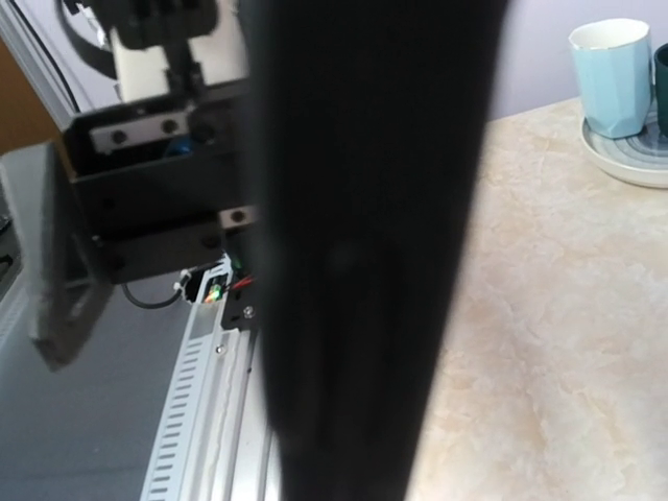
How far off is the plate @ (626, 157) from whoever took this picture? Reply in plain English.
From the lens, the plate @ (626, 157) is about 50.1 centimeters away.

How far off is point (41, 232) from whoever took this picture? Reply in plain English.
From the lens, point (41, 232) is about 14.5 centimeters away.

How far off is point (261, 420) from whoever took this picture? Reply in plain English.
From the lens, point (261, 420) is about 43.2 centimeters away.

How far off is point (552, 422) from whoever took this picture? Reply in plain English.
From the lens, point (552, 422) is about 33.9 centimeters away.

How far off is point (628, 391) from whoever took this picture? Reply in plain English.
From the lens, point (628, 391) is about 33.2 centimeters away.

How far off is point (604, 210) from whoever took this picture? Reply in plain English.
From the lens, point (604, 210) is about 47.1 centimeters away.

